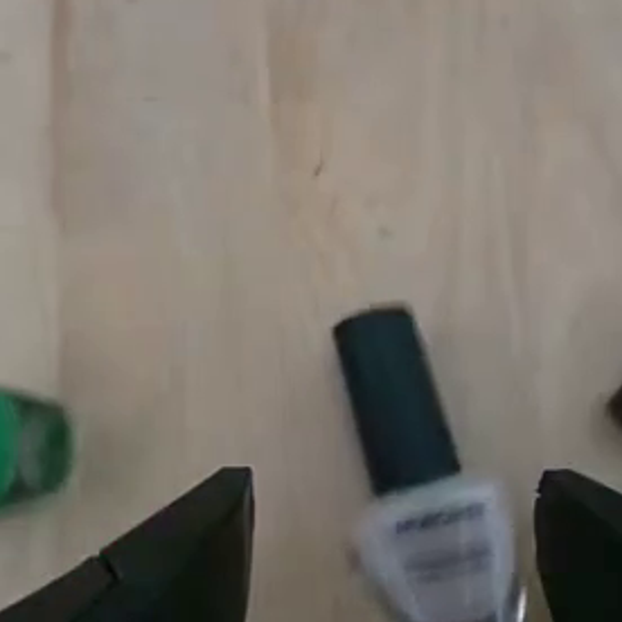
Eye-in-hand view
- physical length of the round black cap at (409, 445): 1.2 inches.
